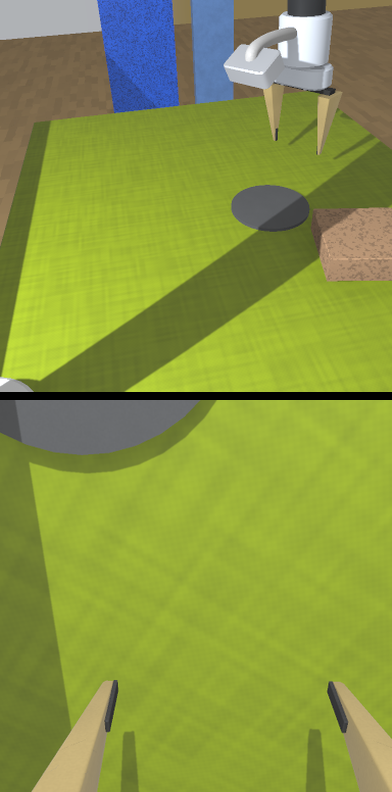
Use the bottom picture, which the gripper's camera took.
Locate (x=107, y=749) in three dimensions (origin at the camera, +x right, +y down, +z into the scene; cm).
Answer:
(-3.7, 6.3, 20.6)

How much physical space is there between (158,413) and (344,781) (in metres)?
0.166

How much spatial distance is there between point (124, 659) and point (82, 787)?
0.244ft

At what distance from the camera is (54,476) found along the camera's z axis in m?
0.153

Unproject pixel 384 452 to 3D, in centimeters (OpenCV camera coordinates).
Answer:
(5.6, -4.2, 14.7)

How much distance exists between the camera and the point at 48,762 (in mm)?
211

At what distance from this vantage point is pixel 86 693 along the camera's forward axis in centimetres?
19.2

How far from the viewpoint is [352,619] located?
0.174 meters

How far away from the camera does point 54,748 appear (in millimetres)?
206

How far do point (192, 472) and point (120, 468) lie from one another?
0.022 meters

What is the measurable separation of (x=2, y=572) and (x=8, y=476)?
3.4 centimetres

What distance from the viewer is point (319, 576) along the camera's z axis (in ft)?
0.547

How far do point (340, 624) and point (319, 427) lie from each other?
2.69 inches

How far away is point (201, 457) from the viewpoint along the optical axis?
14.9cm

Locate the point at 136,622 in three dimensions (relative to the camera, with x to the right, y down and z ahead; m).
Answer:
(-0.021, 0.009, 0.177)

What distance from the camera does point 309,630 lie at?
17.7 centimetres

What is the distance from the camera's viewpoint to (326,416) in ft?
0.468

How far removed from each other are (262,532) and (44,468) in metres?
0.071
